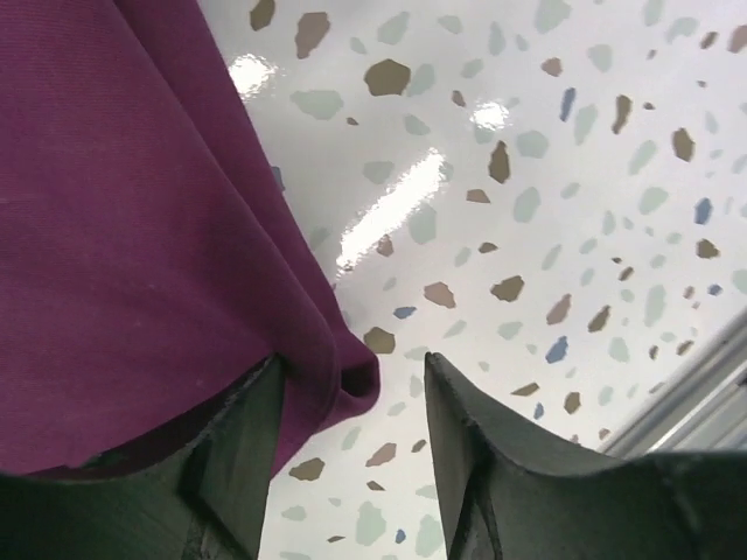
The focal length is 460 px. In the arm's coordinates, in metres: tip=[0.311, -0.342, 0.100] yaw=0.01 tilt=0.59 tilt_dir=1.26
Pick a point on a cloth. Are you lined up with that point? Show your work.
Cloth: at (159, 268)
Where the gripper would land: (328, 290)
Gap right in the image ≈ -0.070 m
Gap up in the image ≈ 0.020 m
Image right, in the arm's axes = (cos(yaw), sin(yaw)) = (cos(0.01), sin(0.01)) = (1.000, 0.010)
Image up, in the arm's axes = (-sin(yaw), cos(yaw)) = (-0.010, 1.000)
Move = gap right * image right + gap up * image up = -0.070 * (1.000, 0.010) + 0.020 * (-0.010, 1.000) = (-0.070, 0.019) m
New position = tip + move = (0.311, -0.342) + (-0.070, 0.019) = (0.241, -0.323) m
Distance to move = sqrt((-0.070)^2 + 0.019^2) = 0.073 m
Lined up (within 0.02 m)? 0.073 >= 0.02, so no
